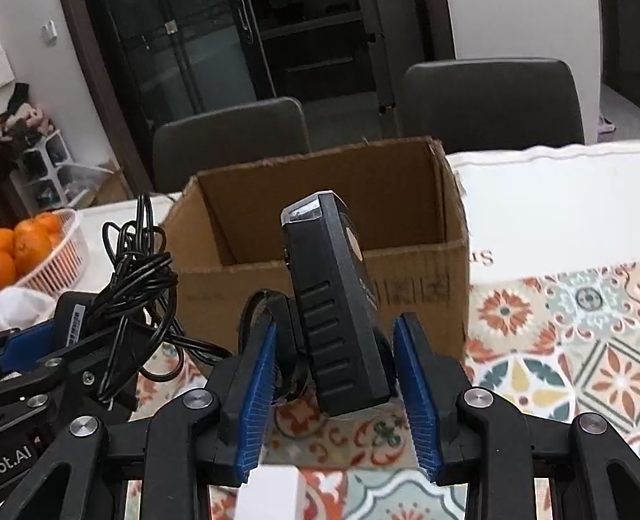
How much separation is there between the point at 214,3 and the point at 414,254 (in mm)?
1520

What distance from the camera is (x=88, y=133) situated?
1.600 meters

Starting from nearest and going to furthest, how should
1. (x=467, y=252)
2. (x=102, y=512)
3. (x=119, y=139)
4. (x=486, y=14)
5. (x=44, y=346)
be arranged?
(x=102, y=512)
(x=44, y=346)
(x=467, y=252)
(x=486, y=14)
(x=119, y=139)

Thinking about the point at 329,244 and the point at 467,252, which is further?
the point at 467,252

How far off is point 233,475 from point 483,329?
1.023 ft

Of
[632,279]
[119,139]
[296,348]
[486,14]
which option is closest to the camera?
[296,348]

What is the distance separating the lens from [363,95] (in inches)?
121.28

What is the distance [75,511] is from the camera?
4.6 centimetres

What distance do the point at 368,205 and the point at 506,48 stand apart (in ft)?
3.857

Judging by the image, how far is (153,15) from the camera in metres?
1.308

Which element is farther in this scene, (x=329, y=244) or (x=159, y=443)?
(x=329, y=244)

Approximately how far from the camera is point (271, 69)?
3.092 metres

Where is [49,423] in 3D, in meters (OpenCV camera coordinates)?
(-0.068, 0.043, 0.075)

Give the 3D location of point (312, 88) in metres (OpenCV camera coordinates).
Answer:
(-0.077, -1.471, 3.148)

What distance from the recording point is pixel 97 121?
1554mm

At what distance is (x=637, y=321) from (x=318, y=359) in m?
0.344

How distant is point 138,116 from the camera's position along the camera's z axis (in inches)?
64.06

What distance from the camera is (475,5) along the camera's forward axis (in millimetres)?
1034

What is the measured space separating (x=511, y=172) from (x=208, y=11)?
1.358m

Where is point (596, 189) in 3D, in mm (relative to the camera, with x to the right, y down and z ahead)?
(379, -89, 435)

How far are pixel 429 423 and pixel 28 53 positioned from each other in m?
2.208

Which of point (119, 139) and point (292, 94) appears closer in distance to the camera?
point (119, 139)

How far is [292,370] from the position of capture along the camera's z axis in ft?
0.368
